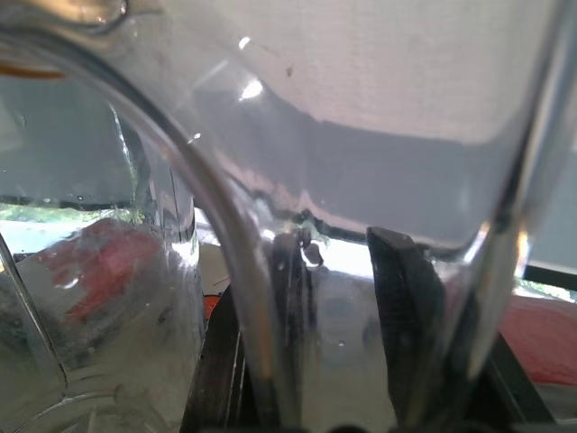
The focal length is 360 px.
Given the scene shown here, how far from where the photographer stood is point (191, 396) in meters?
0.058

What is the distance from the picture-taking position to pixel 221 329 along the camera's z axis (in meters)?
0.069

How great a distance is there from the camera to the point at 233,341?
0.222 ft

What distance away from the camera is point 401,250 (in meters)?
0.081

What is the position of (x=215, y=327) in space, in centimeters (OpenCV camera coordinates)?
(-1.3, 2.2, 6.9)

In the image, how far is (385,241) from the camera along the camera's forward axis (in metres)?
0.088

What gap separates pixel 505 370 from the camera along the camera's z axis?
0.061m

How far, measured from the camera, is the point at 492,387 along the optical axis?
65mm

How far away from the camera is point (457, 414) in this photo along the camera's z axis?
7.3 centimetres

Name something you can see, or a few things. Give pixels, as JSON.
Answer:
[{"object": "glass handle", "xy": [258, 297]}]
